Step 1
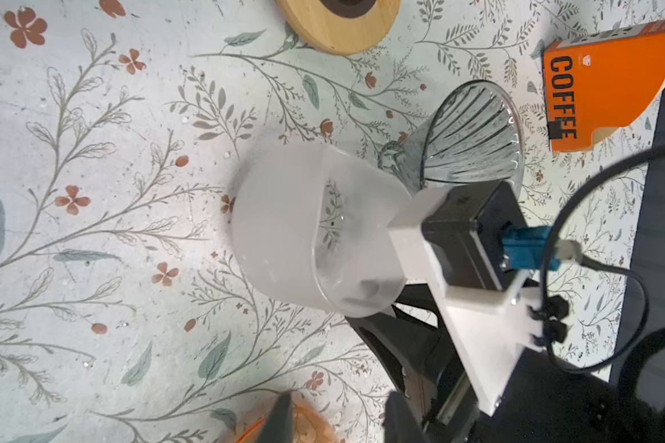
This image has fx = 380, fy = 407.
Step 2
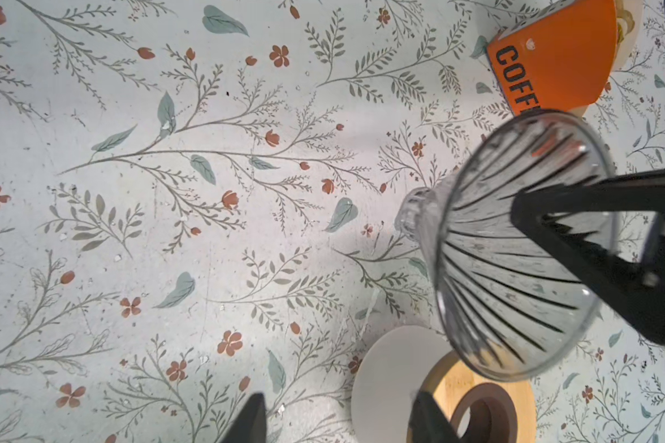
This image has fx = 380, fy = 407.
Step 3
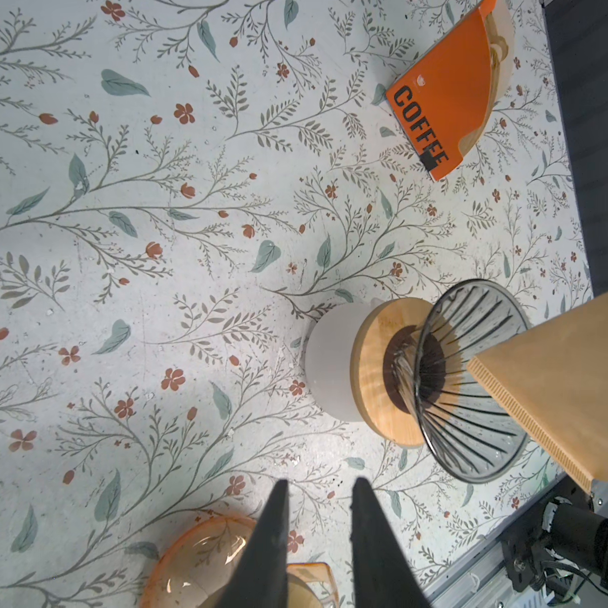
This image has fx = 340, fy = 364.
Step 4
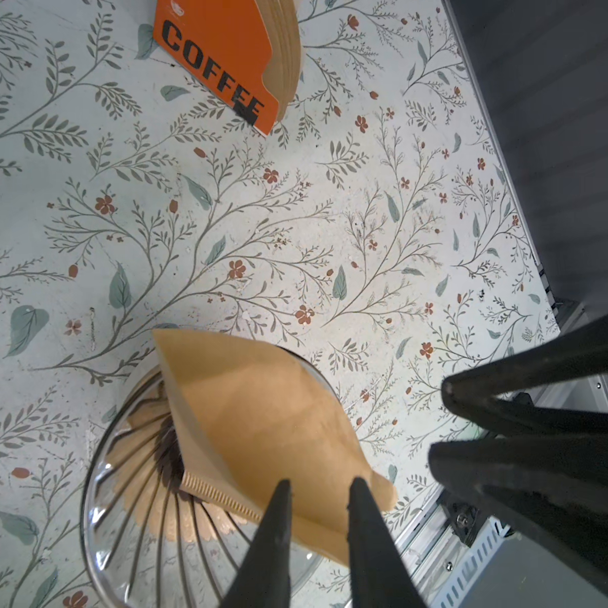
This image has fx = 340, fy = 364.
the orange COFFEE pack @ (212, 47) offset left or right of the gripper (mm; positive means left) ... +78
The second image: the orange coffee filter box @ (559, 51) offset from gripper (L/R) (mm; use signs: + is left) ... -202
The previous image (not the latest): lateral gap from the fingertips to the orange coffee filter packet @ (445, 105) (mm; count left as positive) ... -133
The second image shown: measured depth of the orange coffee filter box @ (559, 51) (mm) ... 339
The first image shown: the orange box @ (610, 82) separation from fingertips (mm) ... 434
